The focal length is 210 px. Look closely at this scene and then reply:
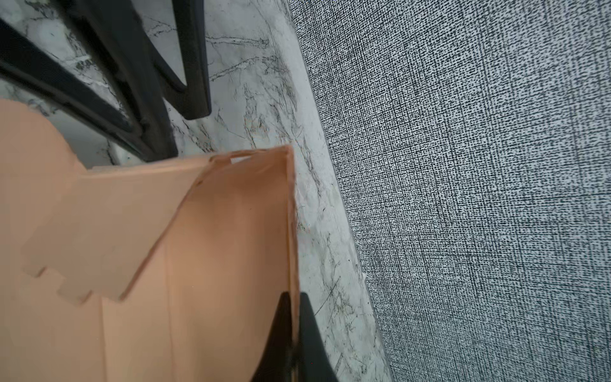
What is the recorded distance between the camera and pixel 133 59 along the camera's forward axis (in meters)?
0.061

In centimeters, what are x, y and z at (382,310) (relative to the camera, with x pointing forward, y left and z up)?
(47.7, -19.4, -26.5)

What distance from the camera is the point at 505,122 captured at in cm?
29.7

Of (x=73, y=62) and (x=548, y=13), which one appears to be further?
(x=548, y=13)

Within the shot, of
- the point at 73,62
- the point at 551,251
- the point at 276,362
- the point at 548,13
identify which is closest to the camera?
the point at 276,362

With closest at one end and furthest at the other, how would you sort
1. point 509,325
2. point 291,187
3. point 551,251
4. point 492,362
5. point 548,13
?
1. point 291,187
2. point 548,13
3. point 551,251
4. point 509,325
5. point 492,362

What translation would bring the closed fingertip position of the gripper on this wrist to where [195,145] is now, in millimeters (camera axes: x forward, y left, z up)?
(127, 103, 87)

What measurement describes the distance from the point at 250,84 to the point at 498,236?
0.430 m

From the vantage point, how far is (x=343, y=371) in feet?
1.119

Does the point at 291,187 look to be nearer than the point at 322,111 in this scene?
Yes

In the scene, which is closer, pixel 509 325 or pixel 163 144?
pixel 163 144

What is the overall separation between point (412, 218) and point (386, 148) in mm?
133

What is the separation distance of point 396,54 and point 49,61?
1.340 ft

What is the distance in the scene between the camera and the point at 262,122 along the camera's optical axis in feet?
0.970

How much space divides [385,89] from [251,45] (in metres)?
0.231

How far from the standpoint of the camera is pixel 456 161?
0.341m

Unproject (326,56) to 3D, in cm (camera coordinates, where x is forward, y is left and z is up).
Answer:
(41.5, -5.9, 23.0)

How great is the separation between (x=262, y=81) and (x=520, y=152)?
1.219ft

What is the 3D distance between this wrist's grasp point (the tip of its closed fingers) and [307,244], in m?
0.235

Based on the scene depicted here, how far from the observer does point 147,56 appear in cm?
6.4

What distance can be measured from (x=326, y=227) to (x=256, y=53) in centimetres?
27.6

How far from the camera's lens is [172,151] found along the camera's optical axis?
0.276 feet

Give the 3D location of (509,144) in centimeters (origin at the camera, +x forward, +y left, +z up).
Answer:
(29.9, -30.0, 5.1)

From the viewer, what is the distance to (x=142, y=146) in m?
0.080

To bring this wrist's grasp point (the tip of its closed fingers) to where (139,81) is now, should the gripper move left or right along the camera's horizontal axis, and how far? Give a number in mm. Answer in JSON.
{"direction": "left", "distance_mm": 46}

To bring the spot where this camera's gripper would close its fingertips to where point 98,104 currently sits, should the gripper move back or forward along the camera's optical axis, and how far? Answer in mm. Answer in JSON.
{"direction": "back", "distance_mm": 23}

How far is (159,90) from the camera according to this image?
2.80 inches
